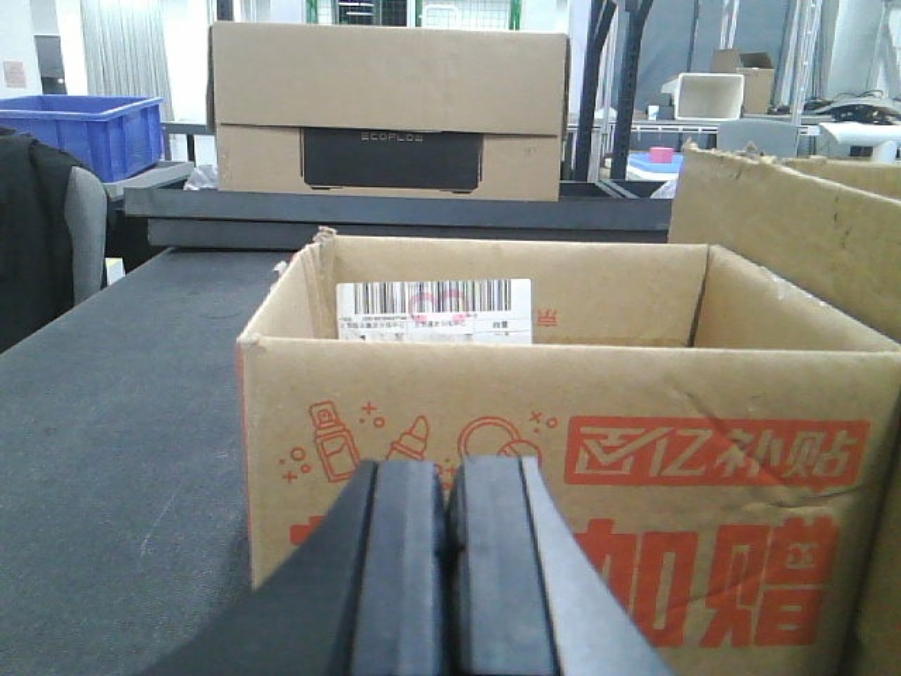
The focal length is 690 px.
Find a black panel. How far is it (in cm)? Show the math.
Position in the image: (392, 162)
Endpoints: (301, 156), (480, 162)
Span in the image = √((480 − 301)² + (162 − 156)²) = 179 px
Physical span ≈ 24.0 cm
Distance from the camera = focal length × physical span / span in the image = 690 × 24.0 / 179 = 92.5 cm
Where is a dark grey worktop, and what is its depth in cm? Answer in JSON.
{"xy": [128, 424], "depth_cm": 48.9}
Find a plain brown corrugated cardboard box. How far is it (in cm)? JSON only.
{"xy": [789, 227], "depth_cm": 33.2}
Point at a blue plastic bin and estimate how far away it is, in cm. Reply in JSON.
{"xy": [85, 127], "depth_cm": 143.8}
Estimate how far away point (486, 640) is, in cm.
6.6
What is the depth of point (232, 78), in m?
0.902
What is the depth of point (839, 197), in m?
0.294
